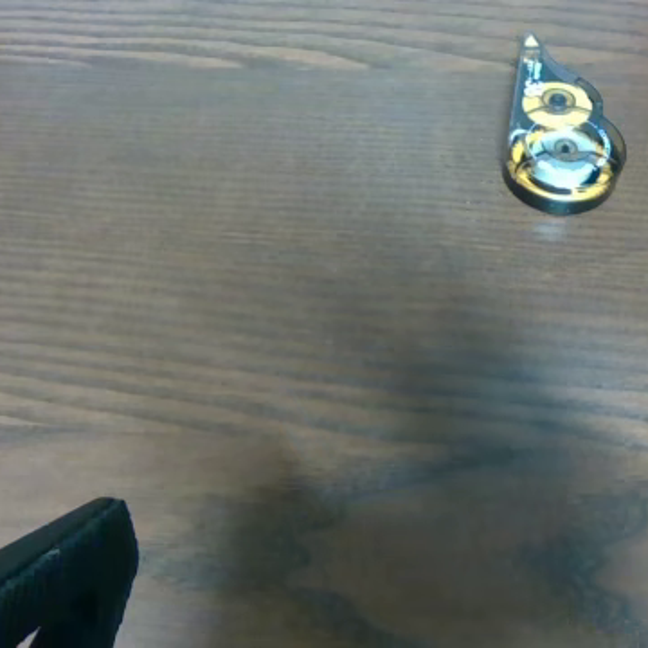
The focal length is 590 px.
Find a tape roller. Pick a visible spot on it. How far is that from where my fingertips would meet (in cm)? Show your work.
Where the fingertips would meet: pixel (394, 531), depth ≈ 9.5 cm
Tape roller: pixel (564, 159), depth ≈ 22.7 cm
Forward = object depth - fingertip depth = 22.7 - 9.5 = 13.2 cm
Right of the fingertips ≈ 6.5 cm
Down from the fingertips ≈ -9.8 cm
Straight-line distance = √(forward² + right² + down²) = √(13.2² + 6.5² + (-9.8)²) = 17.7 cm
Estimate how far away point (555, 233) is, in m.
0.23
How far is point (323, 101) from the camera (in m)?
0.26
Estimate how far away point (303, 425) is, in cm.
19.0
